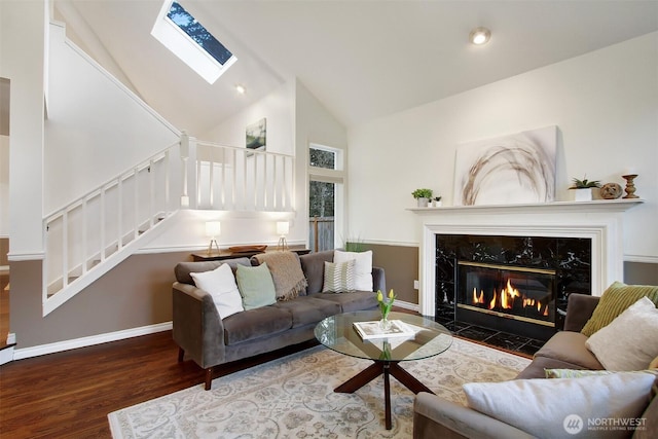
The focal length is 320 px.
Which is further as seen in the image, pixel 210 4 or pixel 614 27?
pixel 210 4

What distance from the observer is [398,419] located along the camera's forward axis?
2.01 m

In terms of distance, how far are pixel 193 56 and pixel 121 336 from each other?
494 centimetres

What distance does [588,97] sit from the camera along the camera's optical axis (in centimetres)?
316

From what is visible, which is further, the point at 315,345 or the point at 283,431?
the point at 315,345

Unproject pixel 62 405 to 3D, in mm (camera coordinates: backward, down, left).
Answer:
(-2195, 1291, 1852)

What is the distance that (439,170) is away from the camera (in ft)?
14.2

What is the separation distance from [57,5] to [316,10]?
15.5ft

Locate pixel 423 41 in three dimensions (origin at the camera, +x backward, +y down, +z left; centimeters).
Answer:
(-367, -206, -109)

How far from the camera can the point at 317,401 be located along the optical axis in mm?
2221

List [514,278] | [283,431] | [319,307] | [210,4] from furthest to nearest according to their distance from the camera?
[210,4]
[514,278]
[319,307]
[283,431]

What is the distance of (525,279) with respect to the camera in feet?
11.7

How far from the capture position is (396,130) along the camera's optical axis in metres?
4.88

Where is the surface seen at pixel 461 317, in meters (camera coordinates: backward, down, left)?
(-4.12, 1.27, -1.72)

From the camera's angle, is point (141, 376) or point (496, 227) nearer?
point (141, 376)

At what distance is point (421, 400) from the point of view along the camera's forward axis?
1.08m

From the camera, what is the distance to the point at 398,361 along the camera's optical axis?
198 centimetres

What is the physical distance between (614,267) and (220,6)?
5668 mm

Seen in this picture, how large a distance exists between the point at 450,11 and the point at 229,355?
387cm

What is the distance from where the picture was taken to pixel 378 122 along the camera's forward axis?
5.14m

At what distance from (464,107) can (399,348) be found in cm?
328

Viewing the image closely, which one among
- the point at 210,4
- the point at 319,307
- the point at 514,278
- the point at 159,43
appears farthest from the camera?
the point at 159,43

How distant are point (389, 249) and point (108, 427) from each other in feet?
12.8
